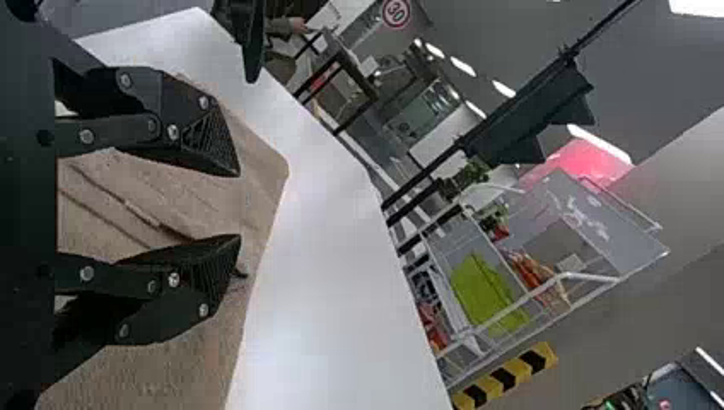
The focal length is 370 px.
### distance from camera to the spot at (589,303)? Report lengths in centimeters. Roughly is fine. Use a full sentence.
The spot at (589,303) sits 194 centimeters from the camera.

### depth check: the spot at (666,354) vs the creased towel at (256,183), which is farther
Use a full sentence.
Of the spot at (666,354) and the creased towel at (256,183), the camera is farther from the spot at (666,354).

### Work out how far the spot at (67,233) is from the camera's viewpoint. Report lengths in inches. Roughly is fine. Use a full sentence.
Measured from the camera, the spot at (67,233) is 8 inches away.

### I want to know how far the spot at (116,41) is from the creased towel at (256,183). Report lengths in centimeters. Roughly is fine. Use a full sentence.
As the crow flies, the spot at (116,41) to the creased towel at (256,183) is 24 centimeters.

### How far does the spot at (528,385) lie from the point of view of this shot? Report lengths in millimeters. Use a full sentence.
The spot at (528,385) is at a depth of 2083 millimeters.

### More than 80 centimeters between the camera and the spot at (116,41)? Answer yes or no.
No

